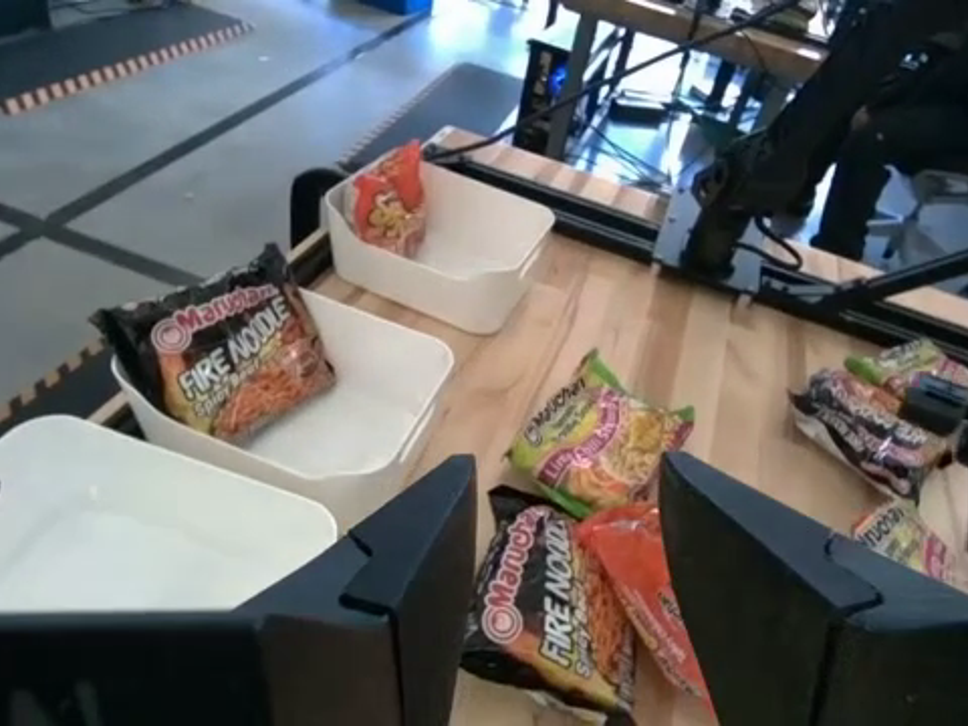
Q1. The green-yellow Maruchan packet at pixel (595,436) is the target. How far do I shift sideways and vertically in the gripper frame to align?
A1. 5.9 centimeters to the right; 16.9 centimeters down

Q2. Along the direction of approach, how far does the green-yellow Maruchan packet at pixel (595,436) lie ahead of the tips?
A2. 37.0 centimeters

